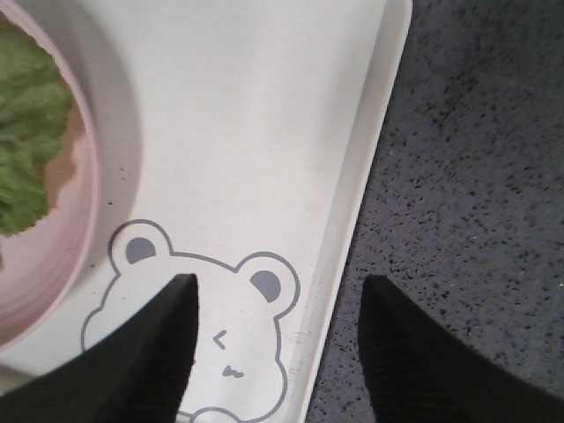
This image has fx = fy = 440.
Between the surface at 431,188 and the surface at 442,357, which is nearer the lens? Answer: That's the surface at 442,357.
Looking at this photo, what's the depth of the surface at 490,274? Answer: Depth: 21.5 cm.
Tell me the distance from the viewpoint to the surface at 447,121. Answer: I'd say 21.0 cm.
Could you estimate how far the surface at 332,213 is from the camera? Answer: I'd estimate 23.1 cm.
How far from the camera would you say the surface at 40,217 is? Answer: Depth: 23.2 cm.
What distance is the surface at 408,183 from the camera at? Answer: Its depth is about 21.4 cm.
